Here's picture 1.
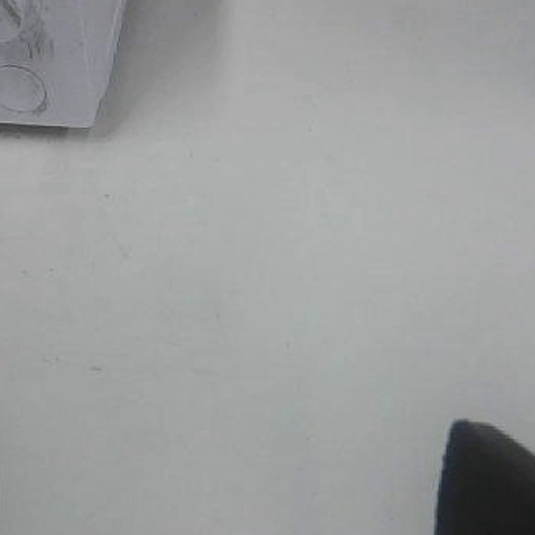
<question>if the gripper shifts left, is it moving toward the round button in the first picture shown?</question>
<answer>Yep.</answer>
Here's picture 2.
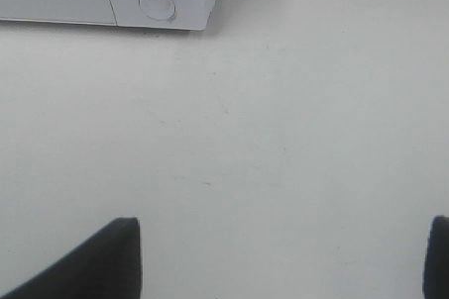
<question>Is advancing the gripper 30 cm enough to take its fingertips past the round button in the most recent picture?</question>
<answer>Nope.</answer>
